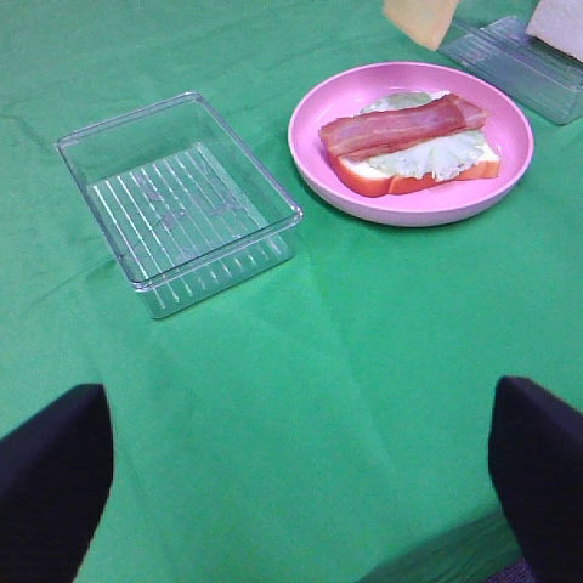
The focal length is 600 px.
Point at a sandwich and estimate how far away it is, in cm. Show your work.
Position in the image: (413, 140)
Edge pixels: (328, 157), (481, 128)
Span in the image = √((481 - 328)² + (157 - 128)²) = 156 px
True span ≈ 13.8 cm
Distance = focal length · true span / span in the image = 600 · 13.8 / 156 = 53.1 cm
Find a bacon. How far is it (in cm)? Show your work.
Position in the image: (362, 136)
Edge pixels: (325, 144), (482, 109)
Span in the image = √((482 - 325)² + (144 - 109)²) = 161 px
True span ≈ 14.8 cm
Distance = focal length · true span / span in the image = 600 · 14.8 / 161 = 55.2 cm
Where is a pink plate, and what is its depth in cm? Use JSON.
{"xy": [351, 90], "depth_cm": 58.8}
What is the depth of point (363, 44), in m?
0.68
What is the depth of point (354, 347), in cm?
41.9
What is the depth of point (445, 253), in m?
0.47
